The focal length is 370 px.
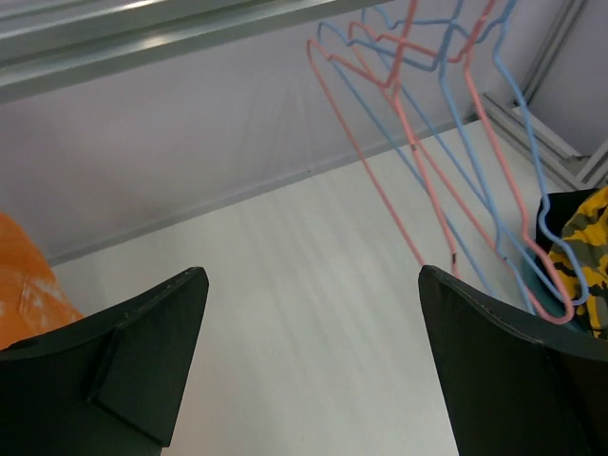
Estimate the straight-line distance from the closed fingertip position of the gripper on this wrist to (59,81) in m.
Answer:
0.156

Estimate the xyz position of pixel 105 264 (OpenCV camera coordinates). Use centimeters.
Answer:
(-36.6, 6.5, 66.5)

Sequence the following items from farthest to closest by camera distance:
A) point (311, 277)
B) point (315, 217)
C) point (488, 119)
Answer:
1. point (488, 119)
2. point (315, 217)
3. point (311, 277)

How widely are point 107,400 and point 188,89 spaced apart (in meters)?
0.540

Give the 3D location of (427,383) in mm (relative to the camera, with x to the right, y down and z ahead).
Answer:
(173, 225, 536)

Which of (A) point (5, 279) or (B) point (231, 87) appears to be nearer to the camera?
(A) point (5, 279)

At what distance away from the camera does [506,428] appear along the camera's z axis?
8.2 centimetres

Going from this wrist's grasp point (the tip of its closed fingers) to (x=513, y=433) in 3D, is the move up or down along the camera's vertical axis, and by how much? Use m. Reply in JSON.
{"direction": "down", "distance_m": 0.025}

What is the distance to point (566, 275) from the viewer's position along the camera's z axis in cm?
49.0

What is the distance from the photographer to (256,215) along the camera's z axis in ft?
2.352

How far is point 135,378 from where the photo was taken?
0.304ft

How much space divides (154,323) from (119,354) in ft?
0.058

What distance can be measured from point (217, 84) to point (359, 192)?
33.4 cm

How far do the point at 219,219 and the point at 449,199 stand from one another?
0.448 meters

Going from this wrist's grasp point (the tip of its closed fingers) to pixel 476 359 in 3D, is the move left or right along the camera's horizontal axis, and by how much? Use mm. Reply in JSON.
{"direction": "right", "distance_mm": 43}

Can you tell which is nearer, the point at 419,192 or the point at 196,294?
the point at 196,294

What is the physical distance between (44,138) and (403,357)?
1.984ft

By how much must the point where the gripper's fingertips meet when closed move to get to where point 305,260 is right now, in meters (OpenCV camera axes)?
(-0.007, 0.038, 0.507)

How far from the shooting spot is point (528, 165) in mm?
767

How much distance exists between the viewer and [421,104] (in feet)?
2.580

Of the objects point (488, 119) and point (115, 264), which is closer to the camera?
point (115, 264)

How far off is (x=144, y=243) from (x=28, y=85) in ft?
1.802

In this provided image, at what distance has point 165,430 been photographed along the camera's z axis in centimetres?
11.2

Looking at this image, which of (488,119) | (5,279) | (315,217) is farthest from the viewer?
(488,119)

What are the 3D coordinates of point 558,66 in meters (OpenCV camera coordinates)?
(0.543, -0.354, 0.799)

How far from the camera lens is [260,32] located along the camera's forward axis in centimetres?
20.3

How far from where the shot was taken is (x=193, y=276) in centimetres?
13.3
